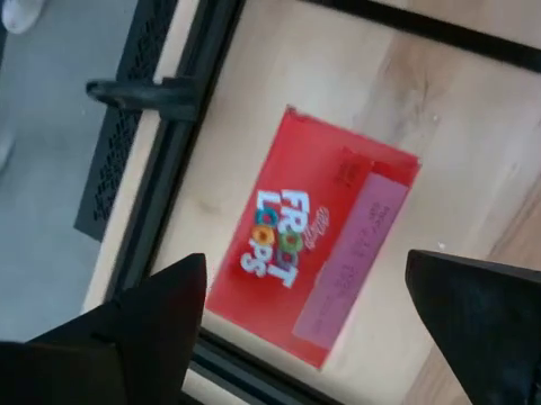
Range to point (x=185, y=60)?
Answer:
0.226 metres, roughly.
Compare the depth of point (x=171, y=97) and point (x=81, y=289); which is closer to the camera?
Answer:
Closer: point (x=171, y=97)
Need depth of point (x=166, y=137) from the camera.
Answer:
That's 0.235 metres.
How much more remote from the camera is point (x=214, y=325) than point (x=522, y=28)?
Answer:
Roughly 0.064 metres farther from the camera.
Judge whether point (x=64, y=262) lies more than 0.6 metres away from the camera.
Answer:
Yes.
